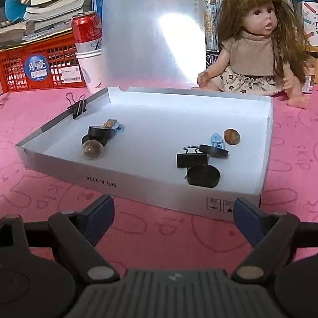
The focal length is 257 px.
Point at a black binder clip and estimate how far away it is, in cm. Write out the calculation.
Position in the image: (192, 159)
Edge pixels: (176, 158), (207, 155)
Size in pixels = sqrt((207 - 176)^2 + (158 - 155)^2) = 31 px
Real size: about 3.4 cm
Depth = focal length * real size / size in pixels = 257 * 3.4 / 31 = 28.2 cm
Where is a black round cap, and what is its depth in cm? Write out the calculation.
Position in the image: (202, 176)
Edge pixels: (186, 173), (220, 178)
Size in pixels = sqrt((220 - 186)^2 + (178 - 173)^2) = 34 px
Real size: about 3.5 cm
Depth = focal length * real size / size in pixels = 257 * 3.5 / 34 = 26.5 cm
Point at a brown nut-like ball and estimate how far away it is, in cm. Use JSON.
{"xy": [231, 136], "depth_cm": 31.2}
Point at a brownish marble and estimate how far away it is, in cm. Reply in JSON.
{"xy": [92, 148], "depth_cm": 31.3}
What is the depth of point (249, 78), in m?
0.472
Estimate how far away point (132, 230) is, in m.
0.212
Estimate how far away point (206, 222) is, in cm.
21.5
